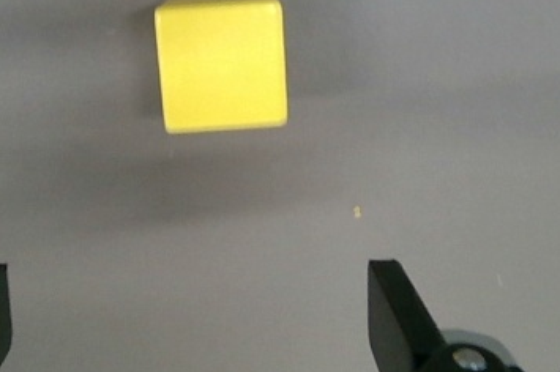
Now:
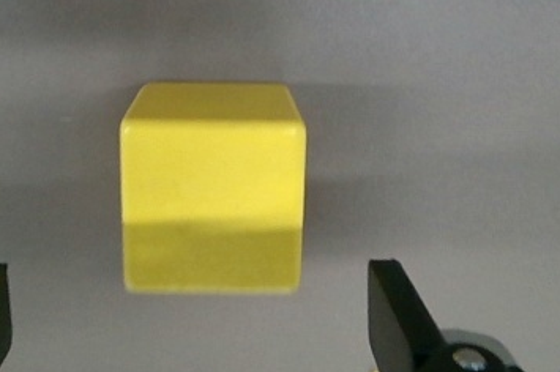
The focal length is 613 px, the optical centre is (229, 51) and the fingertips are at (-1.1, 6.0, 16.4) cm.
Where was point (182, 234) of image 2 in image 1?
[202, 82]
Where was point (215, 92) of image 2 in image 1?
out of view
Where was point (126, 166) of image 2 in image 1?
[161, 41]
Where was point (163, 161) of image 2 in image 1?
[185, 34]
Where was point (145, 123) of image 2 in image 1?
[171, 10]
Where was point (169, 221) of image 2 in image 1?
[192, 74]
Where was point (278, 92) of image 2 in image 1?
out of view
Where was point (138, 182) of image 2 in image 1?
[169, 50]
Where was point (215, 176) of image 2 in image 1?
[221, 41]
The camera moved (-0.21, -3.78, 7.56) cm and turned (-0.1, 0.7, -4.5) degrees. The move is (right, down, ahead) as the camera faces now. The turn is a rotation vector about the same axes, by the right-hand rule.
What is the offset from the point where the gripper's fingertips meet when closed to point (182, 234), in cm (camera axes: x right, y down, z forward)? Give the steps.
Match in image 1: (202, 82)
Lens distortion: small
Corrected for the turn = (202, 82) rotated by (0.1, -0.7, 4.5) degrees = (192, 78)
Parallax in y = 78 - 234 = -156 px
Pixels from centre = 78 - 51 = 27 px
Depth = (focal length * move down - pixels from centre * move ahead) / parallax = (613 * (-3.78) - 27 * 7.56) / (-156) = (-2317.14 - 204.12) / (-156) = -2521.26 / (-156) = 16.2 cm
Right of the camera = (x - centre x) * depth / focal length = (182 - 229) * 16.2 / 613 = -1.2 cm
Down from the camera = (y - centre y) * depth / focal length = (234 - 51) * 16.2 / 613 = 4.8 cm
From the fingertips = (right, down, depth) - fingertips = (-1.2, 4.8, 16.2) - (-1.1, 6.0, 16.4) = (-0.1, -1.2, -0.2) cm
Is that point where the fingertips would close? maybe
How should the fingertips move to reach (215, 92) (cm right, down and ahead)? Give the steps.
Match in image 1: out of view, so can't triangulate
Depth by eye ≈ 19.1 cm
Right of the camera = (x - centre x) * depth / focal length = (215 - 229) * 19.1 / 613 = -0.4 cm
Down from the camera = (y - centre y) * depth / focal length = (92 - 51) * 19.1 / 613 = 1.3 cm
From the fingertips = (right, down, depth) - fingertips = (-0.4, 1.3, 19.1) - (-1.1, 6.0, 16.4) = (0.7, -4.7, 2.7) cm
Is that point where the fingertips would close? no
